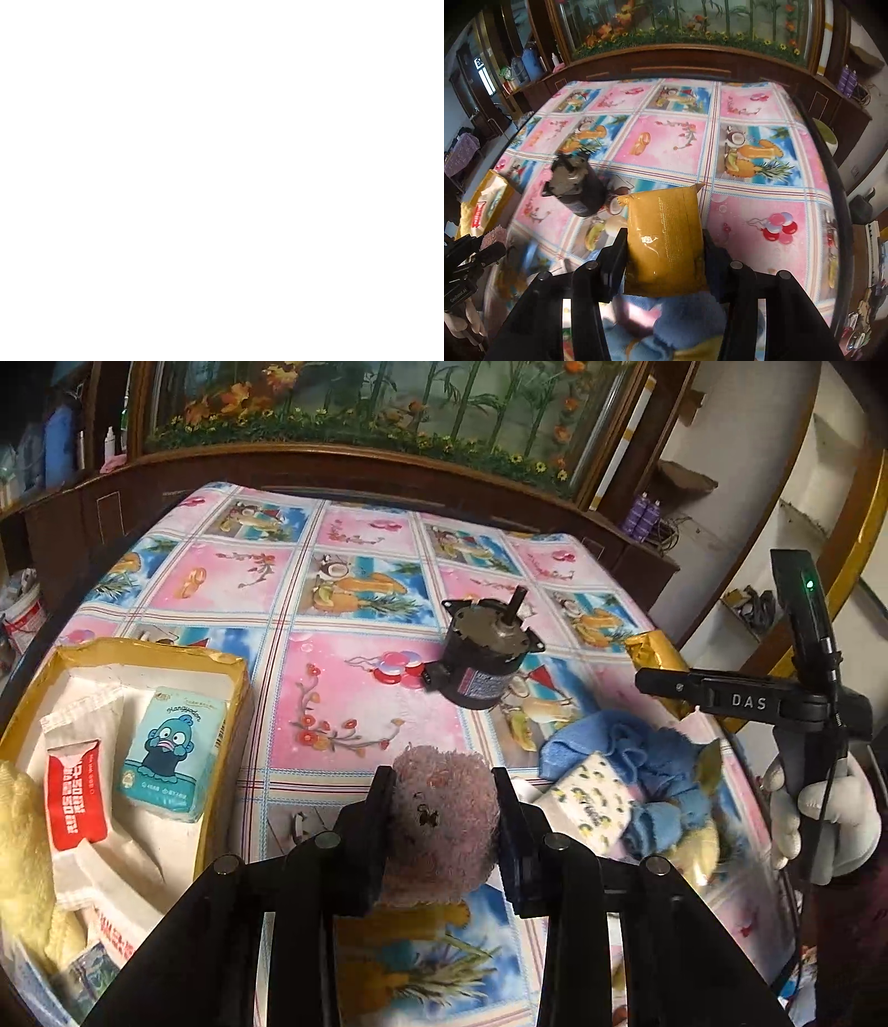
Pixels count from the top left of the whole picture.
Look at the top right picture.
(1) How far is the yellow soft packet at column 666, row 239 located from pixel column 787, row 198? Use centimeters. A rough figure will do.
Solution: 16 centimeters
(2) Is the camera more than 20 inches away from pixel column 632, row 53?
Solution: yes
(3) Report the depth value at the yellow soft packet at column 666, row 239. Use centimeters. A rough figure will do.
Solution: 8 centimeters
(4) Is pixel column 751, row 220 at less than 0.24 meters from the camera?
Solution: yes
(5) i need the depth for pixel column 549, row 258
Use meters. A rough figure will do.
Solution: 0.15 meters
